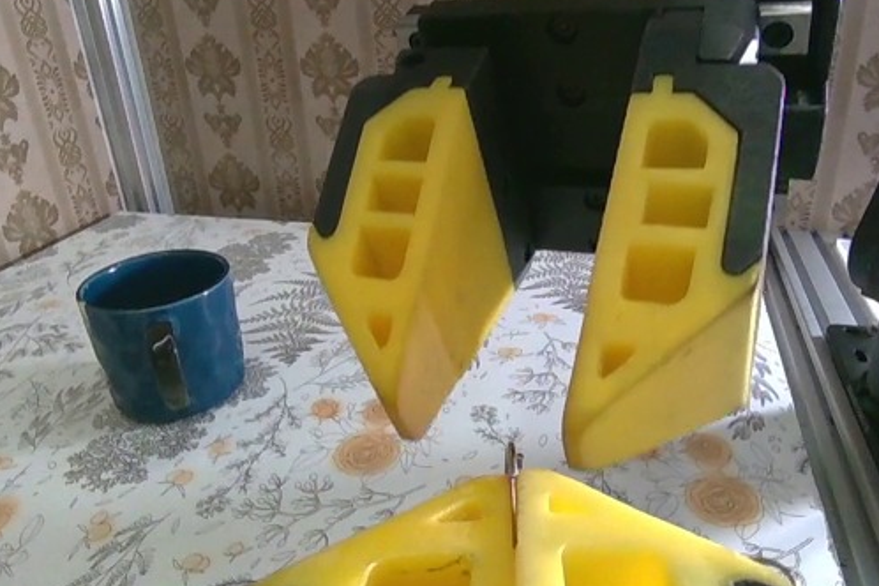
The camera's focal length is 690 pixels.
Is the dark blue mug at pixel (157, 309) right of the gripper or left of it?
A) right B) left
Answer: B) left
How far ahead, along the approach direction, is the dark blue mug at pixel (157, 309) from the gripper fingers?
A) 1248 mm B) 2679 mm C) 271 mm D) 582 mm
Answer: C) 271 mm
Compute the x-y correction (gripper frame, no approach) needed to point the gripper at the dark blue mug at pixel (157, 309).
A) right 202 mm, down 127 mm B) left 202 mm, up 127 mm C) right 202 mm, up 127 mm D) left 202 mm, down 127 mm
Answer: D) left 202 mm, down 127 mm
